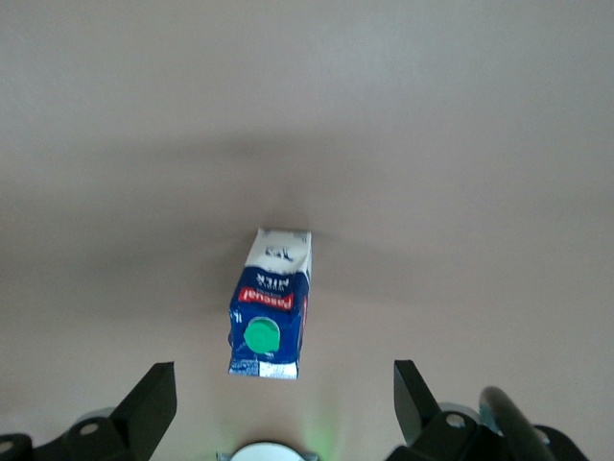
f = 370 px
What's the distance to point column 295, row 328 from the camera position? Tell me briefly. From the viewpoint of this photo, point column 295, row 328 is 35.5 centimeters away.
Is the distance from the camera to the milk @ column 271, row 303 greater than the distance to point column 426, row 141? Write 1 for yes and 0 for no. 0
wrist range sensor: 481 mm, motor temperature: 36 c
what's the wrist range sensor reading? 481 mm
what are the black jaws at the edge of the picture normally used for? gripping and picking things up
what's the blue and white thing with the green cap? a drink carton
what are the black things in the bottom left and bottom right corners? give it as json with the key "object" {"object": "gripper fingers"}
